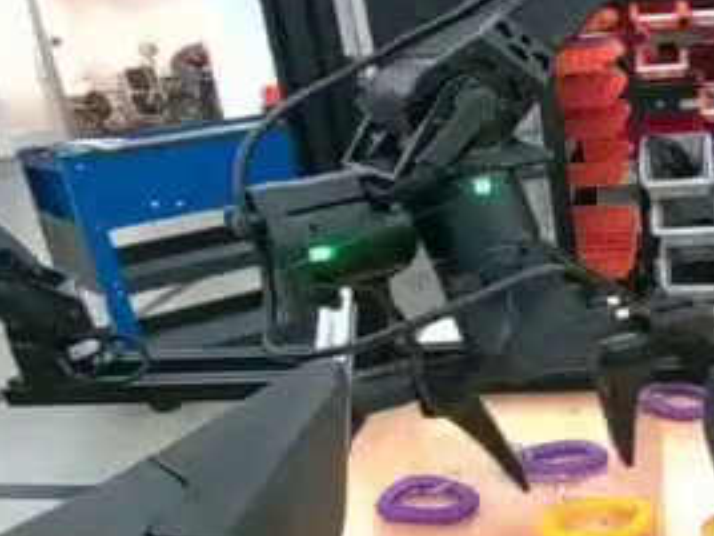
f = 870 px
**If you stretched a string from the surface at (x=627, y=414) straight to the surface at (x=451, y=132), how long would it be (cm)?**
18.3 centimetres or so.

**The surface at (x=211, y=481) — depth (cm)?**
It's roughly 7.0 centimetres from the lens.

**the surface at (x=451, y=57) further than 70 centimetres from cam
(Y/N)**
N.

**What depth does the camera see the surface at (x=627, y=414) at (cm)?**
Maybe 46.4 centimetres.

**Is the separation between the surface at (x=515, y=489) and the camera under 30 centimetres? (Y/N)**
N.

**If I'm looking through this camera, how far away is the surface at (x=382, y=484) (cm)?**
About 56.9 centimetres from the camera.

